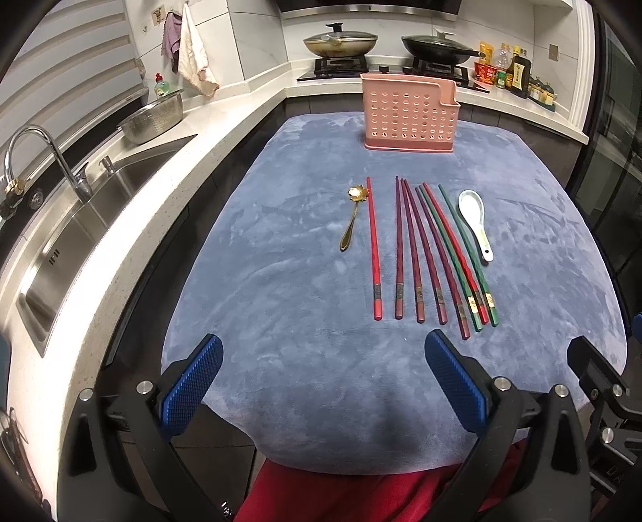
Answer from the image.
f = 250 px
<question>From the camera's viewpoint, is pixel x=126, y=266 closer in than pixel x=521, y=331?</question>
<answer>No.</answer>
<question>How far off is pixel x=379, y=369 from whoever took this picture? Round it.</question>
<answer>21 cm.</answer>
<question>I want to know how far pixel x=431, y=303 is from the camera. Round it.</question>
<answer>24 cm.</answer>
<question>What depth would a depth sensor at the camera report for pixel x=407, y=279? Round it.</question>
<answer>27 cm.</answer>
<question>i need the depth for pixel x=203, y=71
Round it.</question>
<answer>61 cm.</answer>
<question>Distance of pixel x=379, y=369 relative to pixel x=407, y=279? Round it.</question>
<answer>11 cm.</answer>
